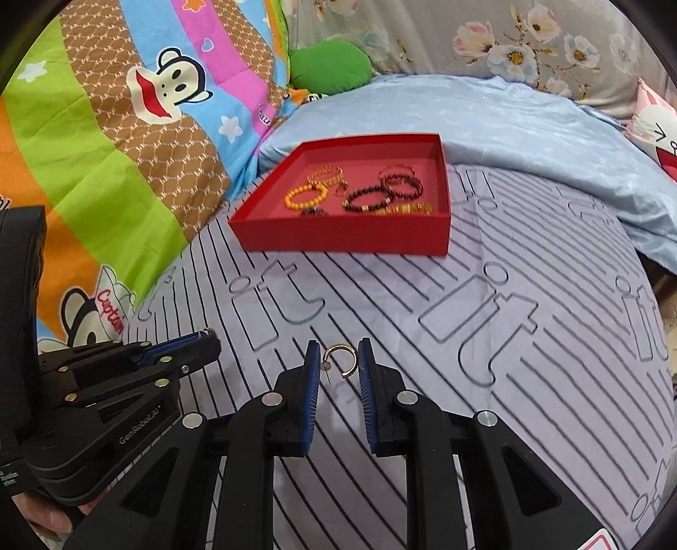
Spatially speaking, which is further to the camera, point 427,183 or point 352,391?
point 427,183

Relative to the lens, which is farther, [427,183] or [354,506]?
[427,183]

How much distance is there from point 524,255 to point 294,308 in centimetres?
23.7

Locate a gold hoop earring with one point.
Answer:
(341, 360)

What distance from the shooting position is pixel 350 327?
0.21 m

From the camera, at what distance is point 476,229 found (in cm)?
25.5

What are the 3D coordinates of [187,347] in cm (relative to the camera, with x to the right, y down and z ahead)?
(-9.2, 3.8, 13.7)

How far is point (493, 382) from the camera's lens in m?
0.16

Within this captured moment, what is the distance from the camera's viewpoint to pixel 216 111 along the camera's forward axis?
15.31 inches

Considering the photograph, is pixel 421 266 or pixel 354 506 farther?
pixel 421 266

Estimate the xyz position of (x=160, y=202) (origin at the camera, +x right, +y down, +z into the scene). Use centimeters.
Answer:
(-29.4, -13.6, 34.0)

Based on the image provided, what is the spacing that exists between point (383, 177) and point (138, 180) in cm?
38.8

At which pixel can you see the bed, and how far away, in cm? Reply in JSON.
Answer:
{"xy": [529, 381], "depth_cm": 14.6}

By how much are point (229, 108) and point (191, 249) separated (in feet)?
1.03

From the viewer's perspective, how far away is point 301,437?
0.215 feet

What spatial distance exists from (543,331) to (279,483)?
234 millimetres

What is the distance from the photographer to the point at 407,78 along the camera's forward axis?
781 millimetres

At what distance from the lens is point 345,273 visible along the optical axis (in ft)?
0.83

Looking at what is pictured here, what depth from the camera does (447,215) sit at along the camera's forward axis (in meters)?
0.20
